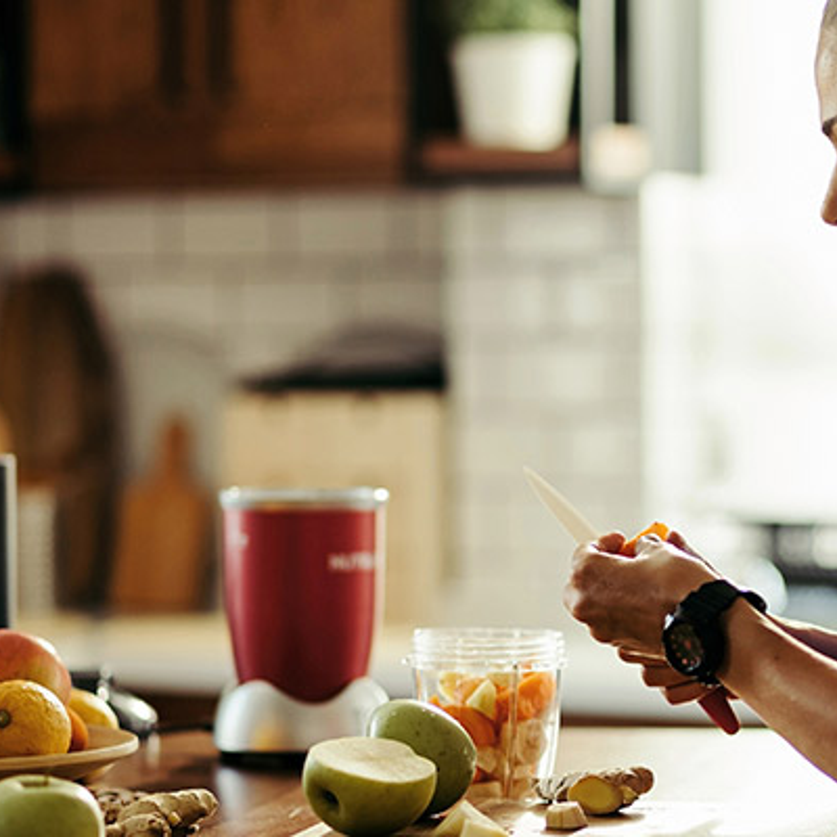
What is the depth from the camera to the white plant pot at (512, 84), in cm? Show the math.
Opposite edges: (450, 68), (576, 68)
Physical size across the line of sight ≈ 22.4 cm
Size in the image = 576 - 450 = 126 px
Focal length ≈ 2020 px
Distance from the camera = focal length · physical size / size in the image = 2020 · 22.4 / 126 = 359.1 cm
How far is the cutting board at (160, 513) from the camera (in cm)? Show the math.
Opposite edges: (176, 412), (156, 615)
Physical size across the line of sight ≈ 41.2 cm
Size in the image = √((176 - 156)² + (615 - 412)²) = 204 px
Distance from the camera = focal length · physical size / size in the image = 2020 · 41.2 / 204 = 408.0 cm
